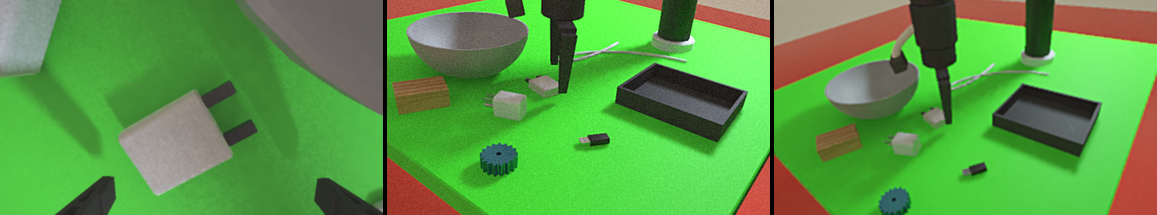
<question>camera to the charger at pixel (25, 34) distance pls
Roughly is fine.</question>
<answer>Approx. 9 centimeters.</answer>
<question>Say the depth of the plug at pixel (182, 139). Roughly is fine.</question>
<answer>Approx. 11 centimeters.</answer>
<question>Range to the surface at (81, 69)? Roughly is fine.</question>
<answer>Approx. 12 centimeters.</answer>
<question>Quick one: depth of the surface at (170, 86)? Roughly is fine.</question>
<answer>Approx. 12 centimeters.</answer>
<question>The surface at (180, 90) is how far from the camera? Roughly is fine.</question>
<answer>Approx. 12 centimeters.</answer>
<question>From where this photo was taken, how far away is the surface at (168, 27)? Roughly is fine.</question>
<answer>Approx. 11 centimeters.</answer>
<question>From where this photo was taken, how far away is the surface at (112, 42)? Roughly is fine.</question>
<answer>Approx. 11 centimeters.</answer>
<question>The plug at pixel (182, 139) from the charger at pixel (25, 34), distance? Roughly is fine.</question>
<answer>Approx. 8 centimeters.</answer>
